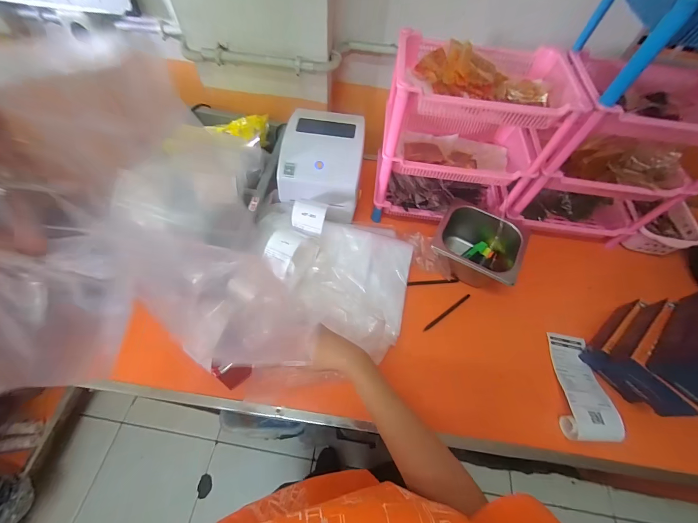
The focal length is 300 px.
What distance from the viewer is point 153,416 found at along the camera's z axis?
1319mm

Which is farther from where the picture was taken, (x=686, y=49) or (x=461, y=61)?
(x=686, y=49)

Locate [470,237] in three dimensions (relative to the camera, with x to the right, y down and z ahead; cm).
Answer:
(31.3, -6.3, 77.3)

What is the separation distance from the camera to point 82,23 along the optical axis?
70.1 centimetres

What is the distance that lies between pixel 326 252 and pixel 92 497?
53.70 inches

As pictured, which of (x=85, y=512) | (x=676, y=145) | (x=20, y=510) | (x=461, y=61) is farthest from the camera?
(x=85, y=512)

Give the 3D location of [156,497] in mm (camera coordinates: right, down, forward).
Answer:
(-838, 1023, 1291)

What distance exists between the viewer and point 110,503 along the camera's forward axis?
3.795 feet

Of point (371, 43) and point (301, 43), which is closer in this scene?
point (301, 43)

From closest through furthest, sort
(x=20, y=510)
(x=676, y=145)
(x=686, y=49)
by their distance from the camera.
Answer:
(x=676, y=145), (x=686, y=49), (x=20, y=510)

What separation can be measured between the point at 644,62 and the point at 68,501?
1.95 m

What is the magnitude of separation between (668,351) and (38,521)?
6.117ft

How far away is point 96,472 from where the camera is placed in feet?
3.73

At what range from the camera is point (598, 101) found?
46.7cm

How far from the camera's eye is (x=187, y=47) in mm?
670

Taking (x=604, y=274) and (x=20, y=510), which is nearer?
(x=604, y=274)

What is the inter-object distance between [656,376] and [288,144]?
2.505 ft

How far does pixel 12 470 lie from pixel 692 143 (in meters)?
1.98

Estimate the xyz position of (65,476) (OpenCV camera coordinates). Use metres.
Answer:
(-1.075, 0.812, 1.127)

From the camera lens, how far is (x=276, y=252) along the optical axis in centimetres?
54.2

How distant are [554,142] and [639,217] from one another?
1.255 feet

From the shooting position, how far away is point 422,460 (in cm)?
34.2

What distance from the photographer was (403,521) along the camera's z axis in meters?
0.23
